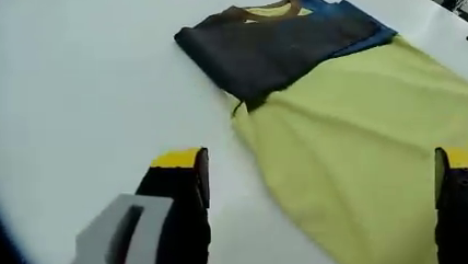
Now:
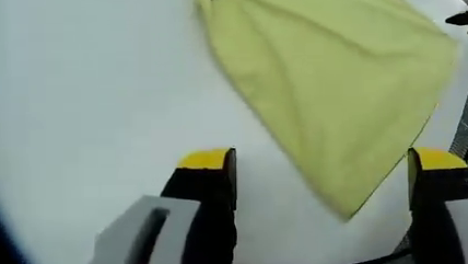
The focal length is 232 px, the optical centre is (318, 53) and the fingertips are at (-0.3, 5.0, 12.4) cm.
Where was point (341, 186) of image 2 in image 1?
out of view
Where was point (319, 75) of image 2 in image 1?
[378, 195]
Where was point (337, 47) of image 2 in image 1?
[392, 155]
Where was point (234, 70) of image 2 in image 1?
[293, 205]
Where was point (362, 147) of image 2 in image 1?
[421, 257]
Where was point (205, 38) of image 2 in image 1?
[257, 173]
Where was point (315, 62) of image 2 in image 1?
[372, 182]
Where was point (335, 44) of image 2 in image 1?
[389, 151]
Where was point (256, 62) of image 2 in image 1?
[314, 193]
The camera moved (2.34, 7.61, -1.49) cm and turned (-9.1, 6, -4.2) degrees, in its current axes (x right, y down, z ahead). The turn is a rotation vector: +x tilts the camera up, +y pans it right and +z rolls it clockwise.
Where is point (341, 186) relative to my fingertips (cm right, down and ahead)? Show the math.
In image 1: out of view, so can't triangulate
Depth: about 13.7 cm
Right of the camera: about 1.5 cm
Down from the camera: about 9.0 cm
From the fingertips = (right, down, depth) - fingertips = (1.5, 9.0, 13.7) - (-0.3, 5.0, 12.4) = (1.8, 4.0, 1.3) cm
If I closed now, would that point be between the fingertips? no
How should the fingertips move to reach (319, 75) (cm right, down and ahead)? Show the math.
In image 1: (378, 195)
Lens distortion: too large to triangulate
Depth: about 20.2 cm
Right of the camera = (x - centre x) * depth / focal length = (319 - 318) * 20.2 / 232 = 0.1 cm
Down from the camera = (y - centre y) * depth / focal length = (75 - 53) * 20.2 / 232 = 1.9 cm
From the fingertips = (right, down, depth) - fingertips = (0.1, 1.9, 20.2) - (-0.3, 5.0, 12.4) = (0.4, -3.1, 7.8) cm
If I closed now, would that point be between the fingertips? no
